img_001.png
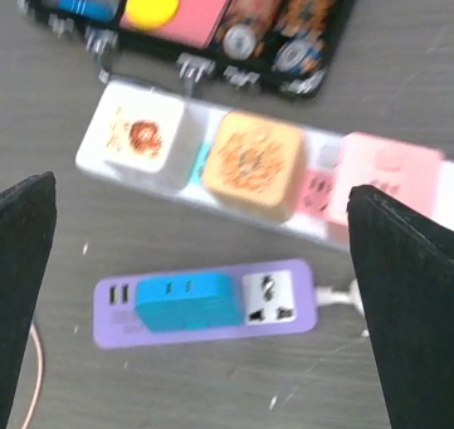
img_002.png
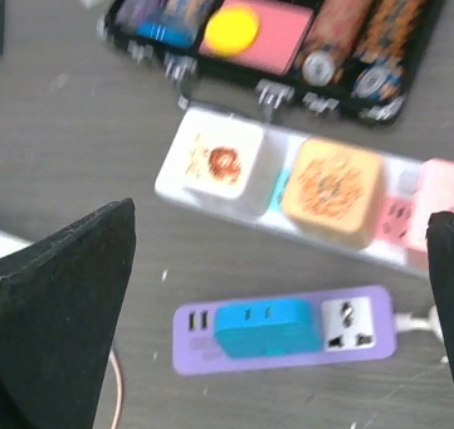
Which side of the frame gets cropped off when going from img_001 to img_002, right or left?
right
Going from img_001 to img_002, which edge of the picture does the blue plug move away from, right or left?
left
